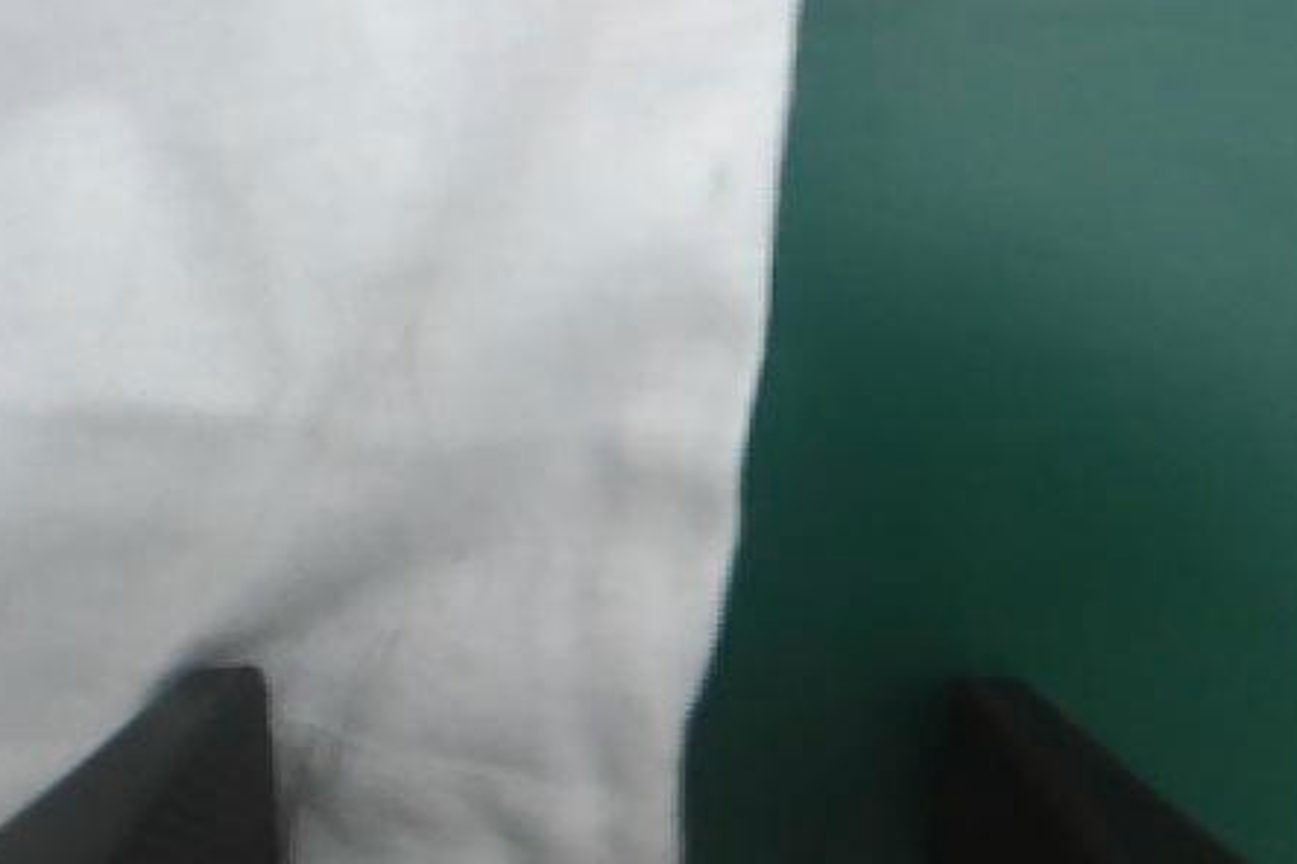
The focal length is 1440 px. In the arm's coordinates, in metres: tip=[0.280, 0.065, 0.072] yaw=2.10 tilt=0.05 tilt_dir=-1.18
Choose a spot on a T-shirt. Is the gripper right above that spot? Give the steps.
T-shirt: pixel (182, 206)
Where the gripper would land: (604, 778)
Error right in the picture ≈ -0.030 m
Error up in the picture ≈ 0.050 m
Picture right, in the arm's axes = (cos(yaw), sin(yaw)) = (cos(2.10), sin(2.10)) = (-0.505, 0.863)
Picture up, in the arm's axes = (-sin(yaw), cos(yaw)) = (-0.863, -0.505)
Move = error right · picture right + error up · picture up = -0.030 · (-0.505, 0.863) + 0.050 · (-0.863, -0.505) = (-0.028, -0.051) m
Target = tip + move = (0.280, 0.065) + (-0.028, -0.051) = (0.252, 0.014) m
Distance to move = √((-0.028)² + (-0.051)²) = 0.058 m
Lined up (within 0.02 m)? 0.058 ≥ 0.02, so no
